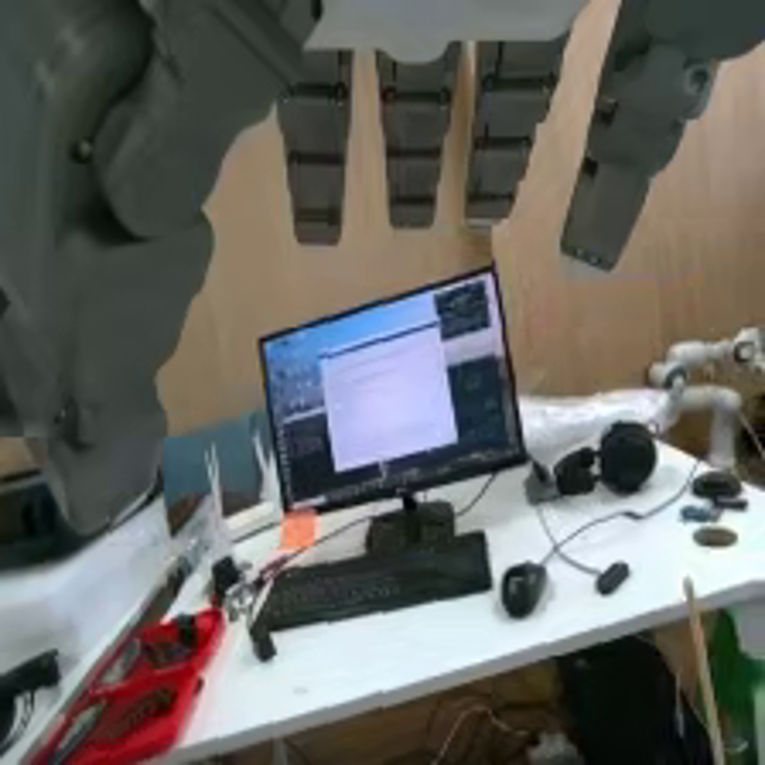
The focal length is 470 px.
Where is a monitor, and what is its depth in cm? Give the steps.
Pixel: (397, 391)
Opposite edges: (271, 425), (510, 366)
Size in pixels = √((510 − 271)² + (425 − 366)²) = 246 px
Real size ≈ 53.3 cm
Distance from the camera = focal length × real size ÷ size in pixels = 470 × 53.3 ÷ 246 = 101.8 cm
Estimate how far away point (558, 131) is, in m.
2.419
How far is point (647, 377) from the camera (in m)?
2.534
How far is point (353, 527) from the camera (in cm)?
113.3
